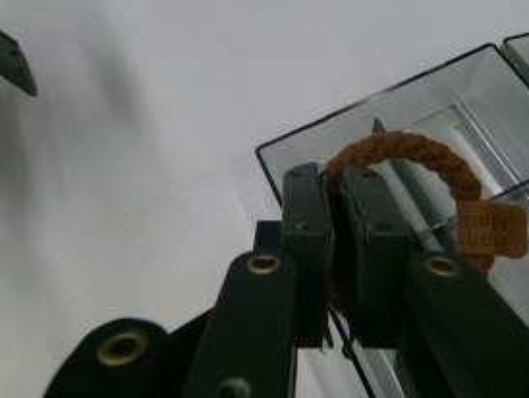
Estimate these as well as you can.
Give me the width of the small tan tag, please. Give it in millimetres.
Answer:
13
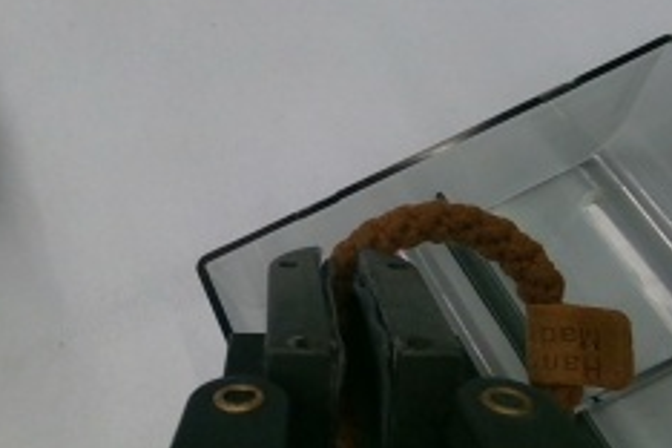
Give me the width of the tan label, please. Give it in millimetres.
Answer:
13
